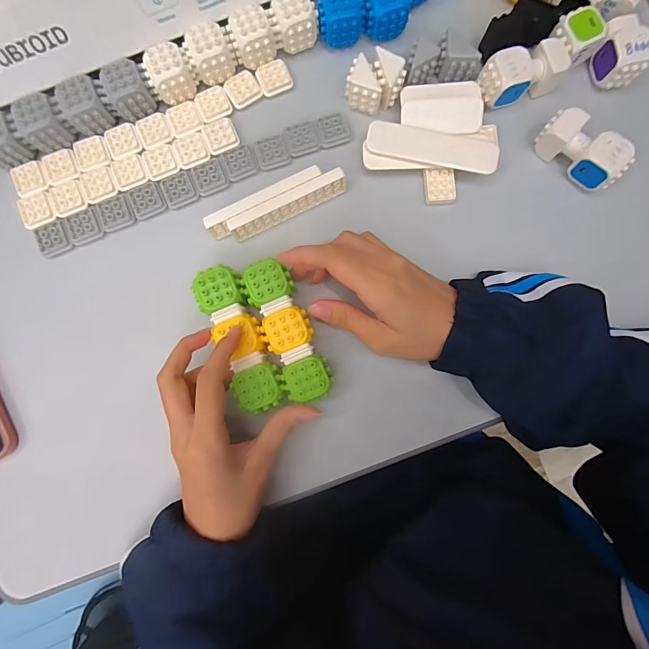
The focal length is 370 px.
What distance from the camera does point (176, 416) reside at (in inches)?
9.79

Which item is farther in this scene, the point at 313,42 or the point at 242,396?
the point at 313,42

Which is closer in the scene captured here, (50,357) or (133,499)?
(50,357)

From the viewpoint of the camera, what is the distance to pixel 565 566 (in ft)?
0.709

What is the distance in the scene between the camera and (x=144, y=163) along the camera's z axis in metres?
0.314

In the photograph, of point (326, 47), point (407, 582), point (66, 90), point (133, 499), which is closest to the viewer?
point (407, 582)

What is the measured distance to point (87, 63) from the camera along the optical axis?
0.976 feet

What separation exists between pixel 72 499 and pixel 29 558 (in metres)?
0.048

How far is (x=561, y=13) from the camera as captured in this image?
1.000 ft

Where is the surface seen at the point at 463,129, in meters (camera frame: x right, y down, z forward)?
(0.116, -0.163, 0.307)

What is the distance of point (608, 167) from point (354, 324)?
232 millimetres

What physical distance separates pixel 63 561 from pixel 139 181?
0.333 metres

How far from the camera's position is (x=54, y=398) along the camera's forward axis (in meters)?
0.334

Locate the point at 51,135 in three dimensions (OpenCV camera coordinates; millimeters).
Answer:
(-223, -154, 300)

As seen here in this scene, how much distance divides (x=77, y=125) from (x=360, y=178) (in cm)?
23.8

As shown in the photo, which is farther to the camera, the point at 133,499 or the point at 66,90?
the point at 133,499

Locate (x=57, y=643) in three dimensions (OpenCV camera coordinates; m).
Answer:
(-0.422, 0.505, 0.582)

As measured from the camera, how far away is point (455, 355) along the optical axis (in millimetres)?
258

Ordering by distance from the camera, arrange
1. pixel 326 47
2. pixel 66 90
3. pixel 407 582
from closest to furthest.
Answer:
pixel 407 582
pixel 66 90
pixel 326 47

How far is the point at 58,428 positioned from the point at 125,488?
9.0 cm

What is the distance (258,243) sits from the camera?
32.1cm

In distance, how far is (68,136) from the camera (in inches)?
12.15

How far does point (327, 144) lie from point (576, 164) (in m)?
0.205
